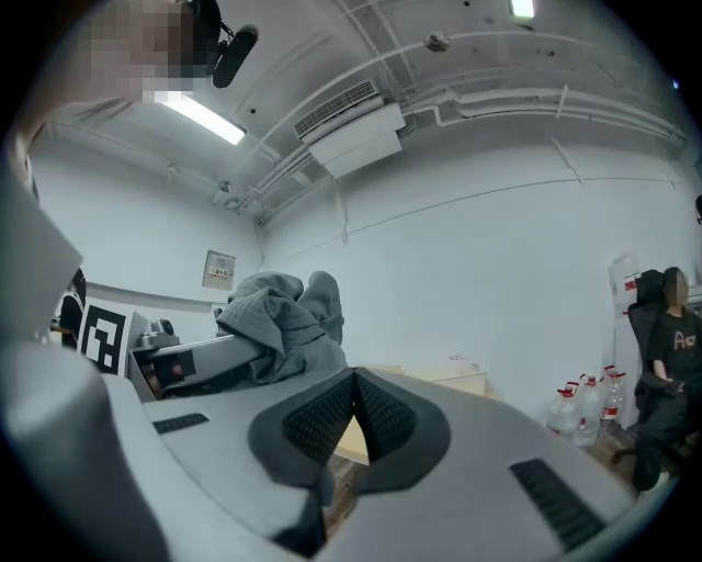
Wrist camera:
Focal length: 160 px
Input: How far does the camera sit from the spot at (339, 206)? Give it in centimetres.
Output: 197.5 centimetres
Input: Where along the depth axis is the spot at (476, 373), counting from the camera? Give it in centimetres.
Output: 57.5 centimetres
Input: Need the farther of the spot at (496, 262) and the spot at (338, 157) from the camera.
Output: The spot at (338, 157)
Input: Estimate the distance that separates the spot at (494, 206) and the spot at (475, 353). Give it in centimetres.
Output: 127.8 centimetres
